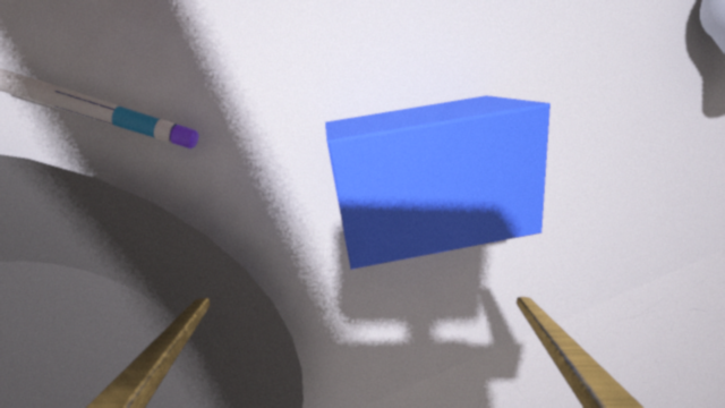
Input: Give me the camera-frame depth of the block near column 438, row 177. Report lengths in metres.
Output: 0.11 m
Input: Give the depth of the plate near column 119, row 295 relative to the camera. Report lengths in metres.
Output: 0.16 m
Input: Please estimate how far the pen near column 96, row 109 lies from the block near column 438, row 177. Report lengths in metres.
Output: 0.13 m
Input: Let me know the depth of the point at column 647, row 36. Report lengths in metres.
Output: 0.15 m
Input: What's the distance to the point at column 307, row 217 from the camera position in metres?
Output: 0.16 m
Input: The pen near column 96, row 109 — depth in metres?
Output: 0.12 m
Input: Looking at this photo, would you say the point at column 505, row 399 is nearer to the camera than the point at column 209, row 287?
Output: no
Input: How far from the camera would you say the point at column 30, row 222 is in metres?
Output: 0.13 m
